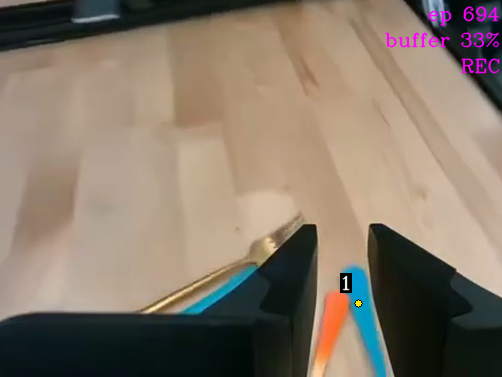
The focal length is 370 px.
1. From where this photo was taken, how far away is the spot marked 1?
26.9 cm
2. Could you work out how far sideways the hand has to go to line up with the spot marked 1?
2.7 cm right
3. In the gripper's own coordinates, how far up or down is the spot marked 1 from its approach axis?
12.4 cm down
